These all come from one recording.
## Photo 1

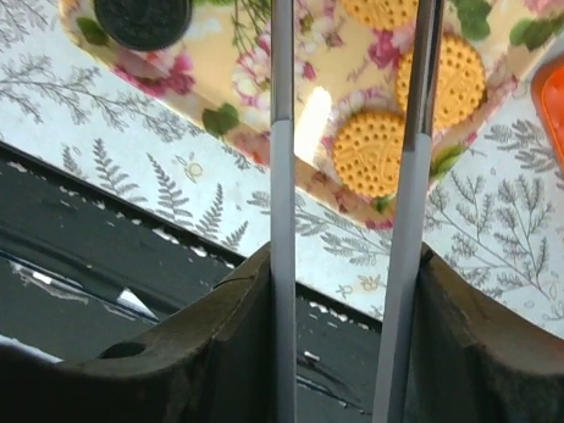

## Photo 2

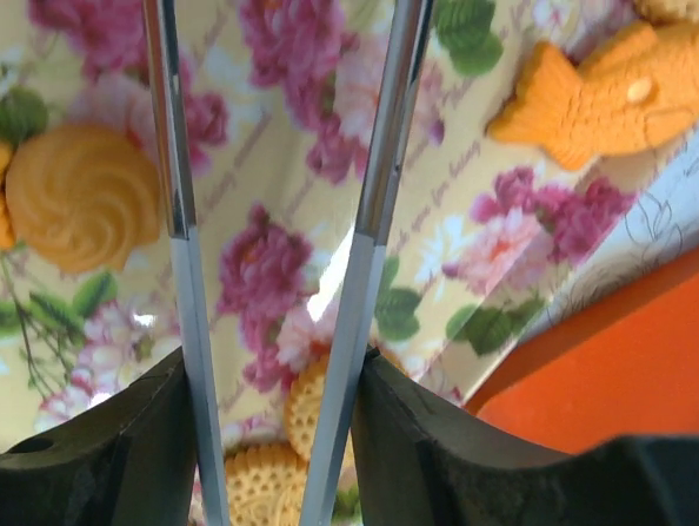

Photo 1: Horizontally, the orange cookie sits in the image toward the right.
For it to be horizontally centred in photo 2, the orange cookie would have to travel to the right.
